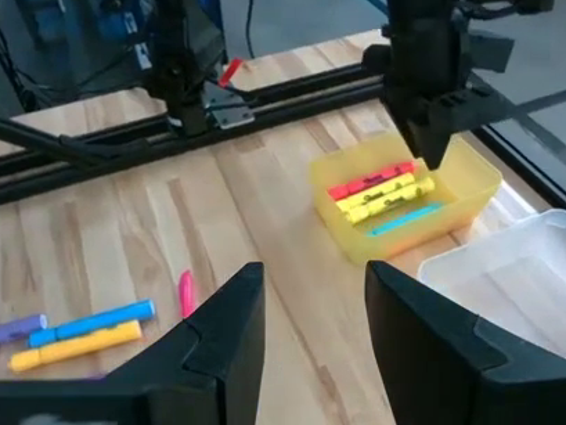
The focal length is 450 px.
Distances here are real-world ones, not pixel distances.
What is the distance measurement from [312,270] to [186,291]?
0.135m

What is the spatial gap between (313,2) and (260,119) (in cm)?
250.7

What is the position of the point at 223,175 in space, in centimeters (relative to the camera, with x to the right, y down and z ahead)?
(-7.8, -4.9, 59.4)

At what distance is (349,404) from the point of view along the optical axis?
39.9 cm

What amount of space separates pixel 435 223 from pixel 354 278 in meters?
0.107

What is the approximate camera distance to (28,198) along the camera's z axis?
57.5cm

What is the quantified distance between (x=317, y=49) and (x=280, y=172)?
0.322m

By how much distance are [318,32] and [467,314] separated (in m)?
2.708

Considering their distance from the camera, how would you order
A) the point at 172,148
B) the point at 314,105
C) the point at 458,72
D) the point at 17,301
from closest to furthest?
1. the point at 458,72
2. the point at 17,301
3. the point at 172,148
4. the point at 314,105

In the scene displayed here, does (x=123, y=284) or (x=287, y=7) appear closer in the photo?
(x=123, y=284)

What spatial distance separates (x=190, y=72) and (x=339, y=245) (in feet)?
0.883

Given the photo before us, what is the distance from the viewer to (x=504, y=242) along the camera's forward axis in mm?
473

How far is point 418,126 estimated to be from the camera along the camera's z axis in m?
0.408

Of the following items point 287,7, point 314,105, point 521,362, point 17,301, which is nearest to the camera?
point 521,362

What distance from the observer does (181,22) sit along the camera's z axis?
1.645 feet

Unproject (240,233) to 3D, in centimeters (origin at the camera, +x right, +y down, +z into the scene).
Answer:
(-5.0, 2.4, 52.9)

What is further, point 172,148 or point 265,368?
point 172,148

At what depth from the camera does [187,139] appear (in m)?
0.620

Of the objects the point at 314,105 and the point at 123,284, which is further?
the point at 314,105

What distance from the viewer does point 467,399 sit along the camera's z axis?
6.6 cm

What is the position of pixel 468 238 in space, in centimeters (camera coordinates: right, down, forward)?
(21.2, 3.0, 51.7)

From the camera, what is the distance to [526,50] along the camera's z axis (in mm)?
2414

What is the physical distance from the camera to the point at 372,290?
0.107m
